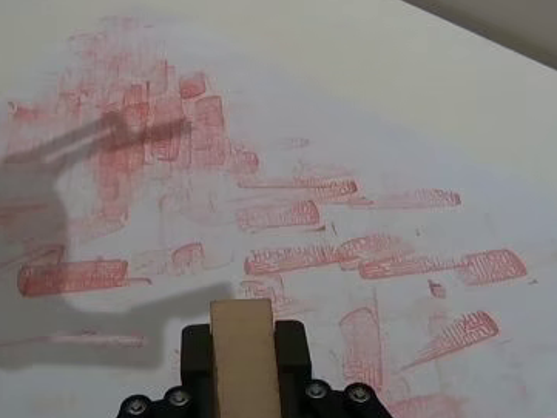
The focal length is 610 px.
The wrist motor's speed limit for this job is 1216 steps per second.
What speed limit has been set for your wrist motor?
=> 1216 steps per second
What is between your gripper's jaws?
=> A tan rectangular block
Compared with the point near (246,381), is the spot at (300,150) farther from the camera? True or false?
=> True
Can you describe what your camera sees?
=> A black gripper with a tan block between its jaws is over a white surface covered in smeared red marks, with shadows falling across the left side.
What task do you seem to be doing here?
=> Possibly stamping or wiping a marked surface
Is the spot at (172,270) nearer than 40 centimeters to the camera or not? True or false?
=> True
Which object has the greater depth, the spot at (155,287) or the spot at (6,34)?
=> The spot at (6,34)
